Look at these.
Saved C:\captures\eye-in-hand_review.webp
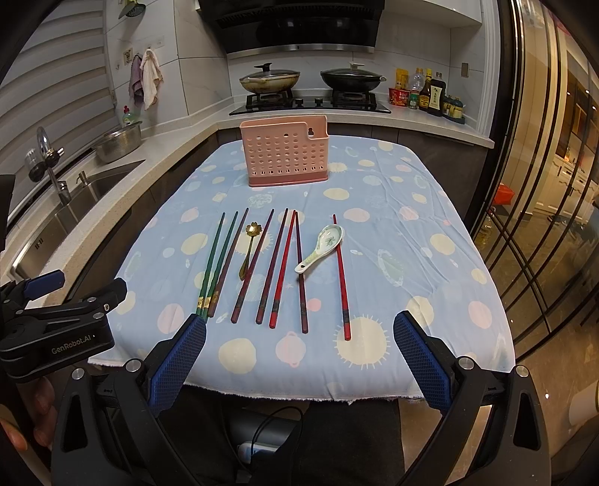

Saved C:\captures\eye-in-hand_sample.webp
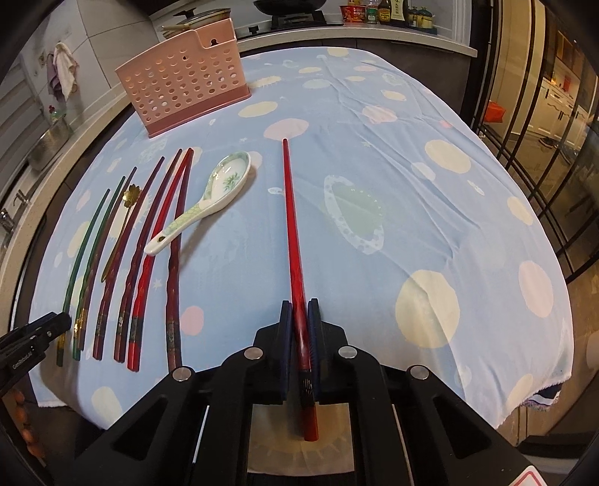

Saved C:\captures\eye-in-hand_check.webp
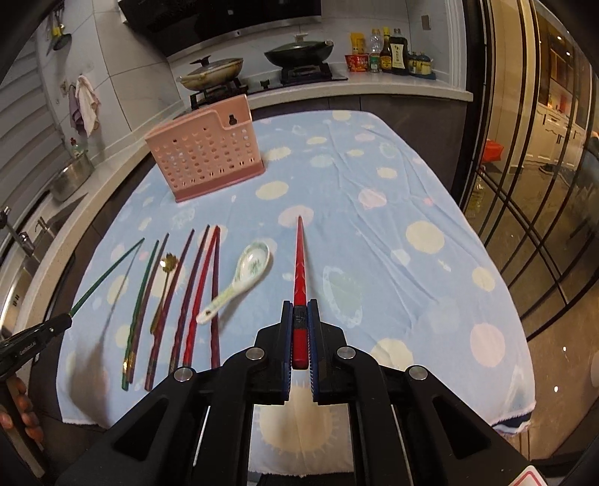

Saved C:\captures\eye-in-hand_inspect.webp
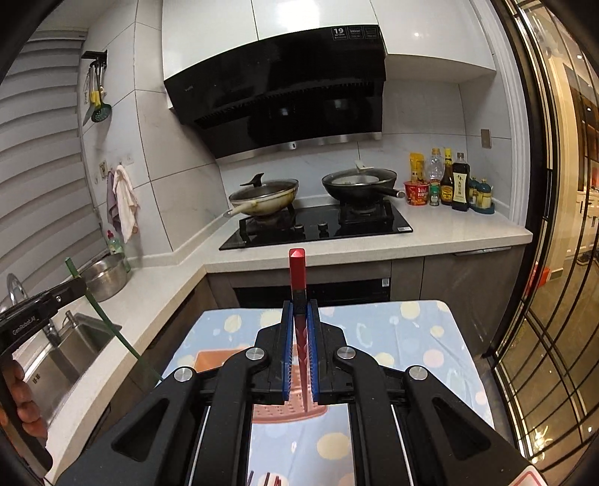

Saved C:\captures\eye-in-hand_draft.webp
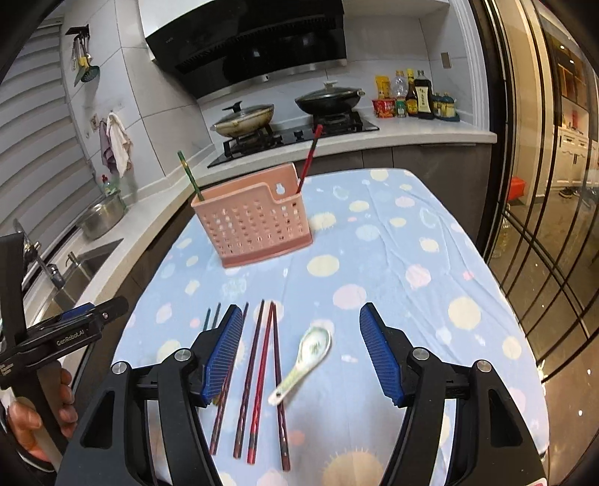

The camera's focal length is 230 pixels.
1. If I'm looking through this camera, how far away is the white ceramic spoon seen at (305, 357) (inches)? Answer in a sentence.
Measured from the camera, the white ceramic spoon seen at (305, 357) is 10.5 inches away.
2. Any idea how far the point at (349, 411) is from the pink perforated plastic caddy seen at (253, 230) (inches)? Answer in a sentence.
The point at (349, 411) and the pink perforated plastic caddy seen at (253, 230) are 12.5 inches apart.
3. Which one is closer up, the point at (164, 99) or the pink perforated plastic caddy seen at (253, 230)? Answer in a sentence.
Depth-wise, of the point at (164, 99) and the pink perforated plastic caddy seen at (253, 230), the nearer is the pink perforated plastic caddy seen at (253, 230).
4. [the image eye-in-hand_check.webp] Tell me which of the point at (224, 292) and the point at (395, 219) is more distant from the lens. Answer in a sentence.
Of the point at (224, 292) and the point at (395, 219), the camera is farther from the point at (395, 219).
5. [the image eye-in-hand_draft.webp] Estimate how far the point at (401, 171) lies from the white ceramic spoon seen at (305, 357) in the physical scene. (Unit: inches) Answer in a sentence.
A straight line from the white ceramic spoon seen at (305, 357) to the point at (401, 171) would be 22.5 inches long.
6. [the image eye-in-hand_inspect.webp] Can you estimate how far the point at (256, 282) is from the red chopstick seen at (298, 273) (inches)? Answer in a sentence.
Going straight from the red chopstick seen at (298, 273) to the point at (256, 282) covers 29.7 inches.
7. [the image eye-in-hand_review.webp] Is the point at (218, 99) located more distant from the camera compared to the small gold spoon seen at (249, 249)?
Yes
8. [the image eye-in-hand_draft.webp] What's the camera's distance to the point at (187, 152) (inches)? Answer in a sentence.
The scene depth at the point at (187, 152) is 40.7 inches.
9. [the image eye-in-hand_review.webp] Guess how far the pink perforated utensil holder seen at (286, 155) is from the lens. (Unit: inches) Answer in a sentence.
In camera coordinates, the pink perforated utensil holder seen at (286, 155) has a depth of 18.5 inches.
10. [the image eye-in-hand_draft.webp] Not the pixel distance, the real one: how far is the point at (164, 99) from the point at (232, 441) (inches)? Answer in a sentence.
The point at (164, 99) and the point at (232, 441) sit about 51.1 inches from each other.
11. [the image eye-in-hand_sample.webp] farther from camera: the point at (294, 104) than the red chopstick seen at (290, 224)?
Yes
